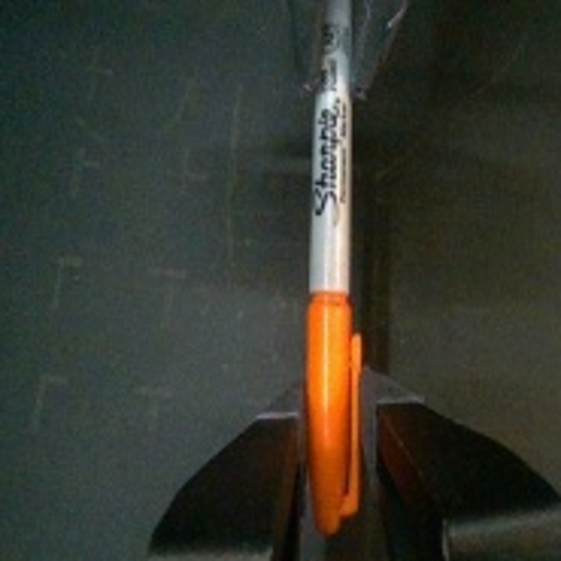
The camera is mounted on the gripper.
[INFO] viewer distance to the spot at pixel x=80, y=356 (millimeters): 194
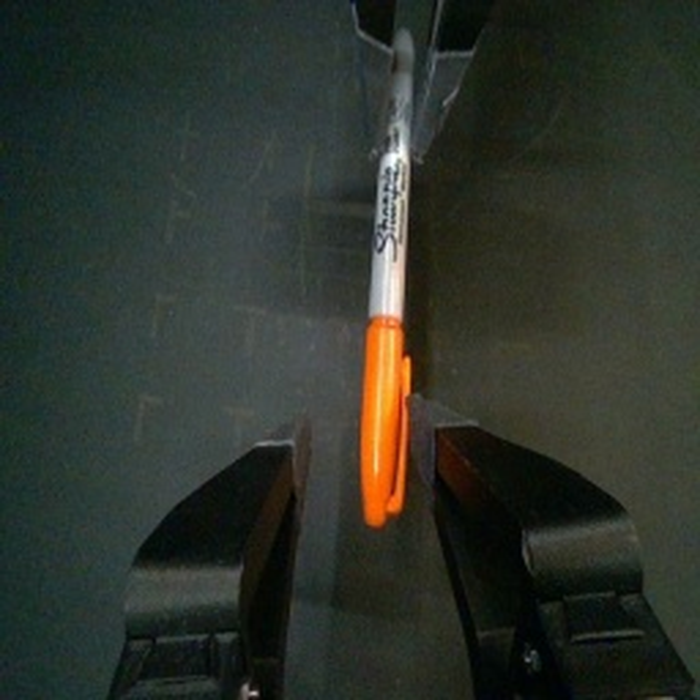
[INFO] viewer distance to the spot at pixel x=162, y=324 (millimeters): 199
